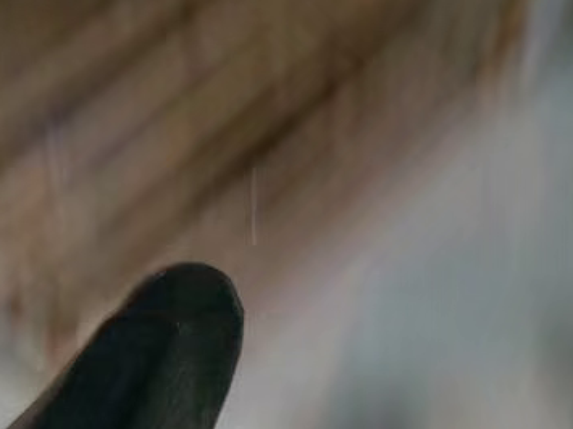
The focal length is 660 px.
The spot at pixel (562, 191) farther than the spot at pixel (223, 357) by? (Unit: millimetres) Return JSON.
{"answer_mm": 686}
Could you check which is nearer to the camera, the spot at pixel (497, 74) or the spot at pixel (108, 428)? Return JSON.
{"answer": "spot at pixel (108, 428)"}
How far apart, point to point, are the spot at pixel (562, 191) and the spot at pixel (223, 357)? (Unit: millimetres) Return JSON.
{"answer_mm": 772}
How far into the scene is the spot at pixel (556, 208), counting from the camera? (Unit: millimetres) Return JSON.
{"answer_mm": 776}
Tell me the distance from the viewpoint to the spot at pixel (436, 241). (Unit: millimetres) Return JSON.
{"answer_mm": 784}
